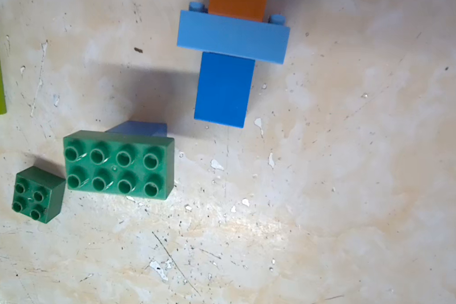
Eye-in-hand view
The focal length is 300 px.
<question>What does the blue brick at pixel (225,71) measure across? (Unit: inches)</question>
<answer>1.2 inches</answer>
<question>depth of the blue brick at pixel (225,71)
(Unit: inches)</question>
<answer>7.1 inches</answer>
